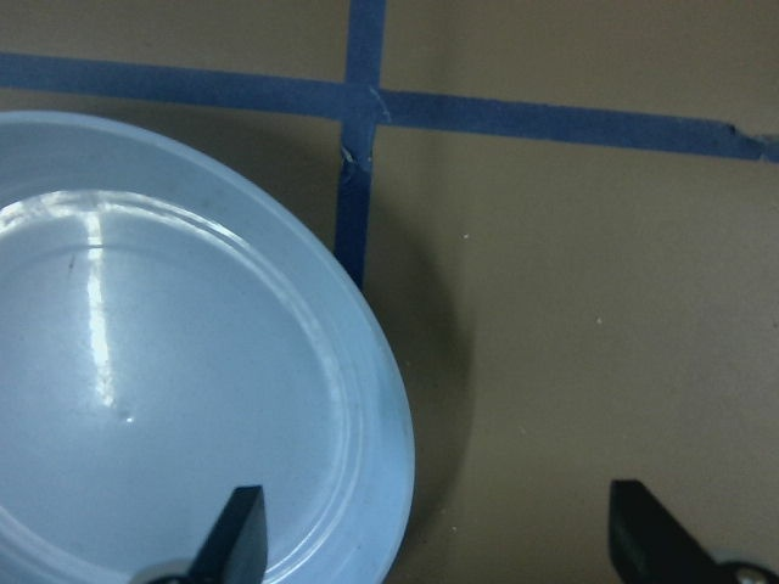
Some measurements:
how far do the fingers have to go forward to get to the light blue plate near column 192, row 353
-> 29 mm
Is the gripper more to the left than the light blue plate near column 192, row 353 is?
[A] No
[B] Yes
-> [A]
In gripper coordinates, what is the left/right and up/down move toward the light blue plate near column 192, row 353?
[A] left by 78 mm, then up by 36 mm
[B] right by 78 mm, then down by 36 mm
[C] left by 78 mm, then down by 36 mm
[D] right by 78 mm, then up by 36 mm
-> [A]
